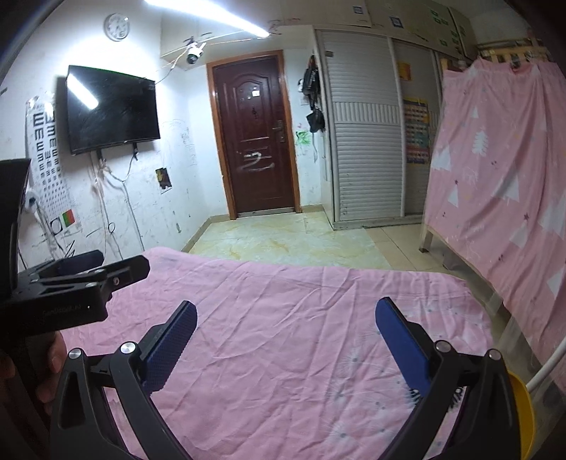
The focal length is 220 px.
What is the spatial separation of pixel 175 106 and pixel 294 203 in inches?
71.26

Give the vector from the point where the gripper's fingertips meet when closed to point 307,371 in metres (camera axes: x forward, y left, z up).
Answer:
(0.031, -0.018, -0.073)

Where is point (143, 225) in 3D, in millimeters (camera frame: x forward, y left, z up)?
(1364, 1042, 122)

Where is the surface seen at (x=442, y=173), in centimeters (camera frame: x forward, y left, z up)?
(118.9, -111.9, 48.1)

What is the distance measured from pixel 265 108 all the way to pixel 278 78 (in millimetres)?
408

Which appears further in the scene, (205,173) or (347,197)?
(205,173)

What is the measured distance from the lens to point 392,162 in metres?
1.796

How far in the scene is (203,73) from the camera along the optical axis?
6.052 ft

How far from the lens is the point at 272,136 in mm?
2300

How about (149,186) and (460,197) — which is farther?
(149,186)

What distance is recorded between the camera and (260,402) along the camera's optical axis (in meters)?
0.137

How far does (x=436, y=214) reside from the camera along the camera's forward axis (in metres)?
1.320

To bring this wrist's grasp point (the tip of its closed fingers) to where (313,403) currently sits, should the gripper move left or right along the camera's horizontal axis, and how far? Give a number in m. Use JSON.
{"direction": "right", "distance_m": 0.021}

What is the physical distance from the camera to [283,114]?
2.170 m

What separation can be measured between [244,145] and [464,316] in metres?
2.577

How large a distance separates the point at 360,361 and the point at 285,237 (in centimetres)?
194.9

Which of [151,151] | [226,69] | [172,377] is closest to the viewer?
[172,377]

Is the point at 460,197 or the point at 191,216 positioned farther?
the point at 191,216

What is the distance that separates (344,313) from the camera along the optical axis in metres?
0.214

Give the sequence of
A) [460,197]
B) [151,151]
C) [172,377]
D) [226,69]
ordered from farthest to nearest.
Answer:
1. [226,69]
2. [151,151]
3. [460,197]
4. [172,377]

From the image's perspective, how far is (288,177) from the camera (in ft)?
8.277

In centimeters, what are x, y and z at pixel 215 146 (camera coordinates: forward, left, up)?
(229.5, 81.1, 112.3)

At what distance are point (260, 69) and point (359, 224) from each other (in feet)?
6.819

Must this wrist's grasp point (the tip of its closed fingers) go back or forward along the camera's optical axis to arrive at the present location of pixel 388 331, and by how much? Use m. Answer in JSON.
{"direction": "back", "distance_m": 0.036}

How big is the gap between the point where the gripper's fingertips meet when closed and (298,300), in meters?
0.117

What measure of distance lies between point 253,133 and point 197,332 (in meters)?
2.487

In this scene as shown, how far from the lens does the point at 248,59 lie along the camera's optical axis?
1.807 metres
